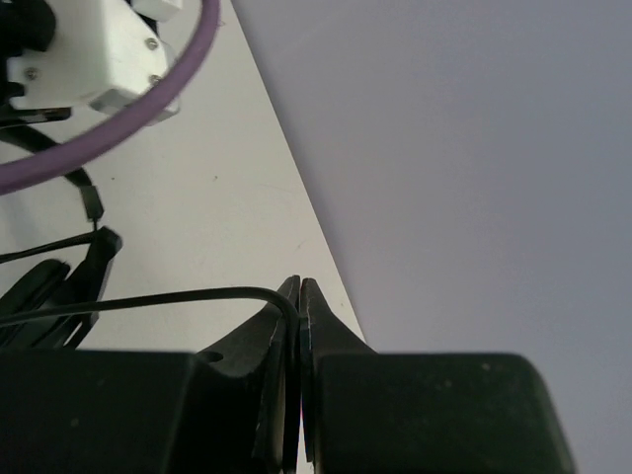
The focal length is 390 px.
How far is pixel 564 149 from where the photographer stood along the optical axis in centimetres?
44.0

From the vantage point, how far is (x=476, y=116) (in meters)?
0.484

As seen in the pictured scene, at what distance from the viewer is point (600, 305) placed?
0.467 m

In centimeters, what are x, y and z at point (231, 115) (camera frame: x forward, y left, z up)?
(58.4, 12.8, 19.4)

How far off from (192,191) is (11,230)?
202mm

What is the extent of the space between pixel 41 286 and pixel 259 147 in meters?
0.406

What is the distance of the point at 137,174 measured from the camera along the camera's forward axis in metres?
0.461

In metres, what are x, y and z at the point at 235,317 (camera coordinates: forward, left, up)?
(0.519, 0.108, -0.100)

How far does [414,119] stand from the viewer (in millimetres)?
533

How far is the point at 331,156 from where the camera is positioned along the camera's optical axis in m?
0.633

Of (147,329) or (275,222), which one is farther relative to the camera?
(275,222)

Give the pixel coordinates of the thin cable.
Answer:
[197,296]

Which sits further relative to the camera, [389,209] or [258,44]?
[258,44]

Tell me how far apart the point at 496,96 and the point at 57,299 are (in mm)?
494

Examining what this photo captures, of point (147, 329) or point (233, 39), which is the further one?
point (233, 39)

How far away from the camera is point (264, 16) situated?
24.50 inches

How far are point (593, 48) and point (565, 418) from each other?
1.550ft

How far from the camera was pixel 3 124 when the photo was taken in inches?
8.05
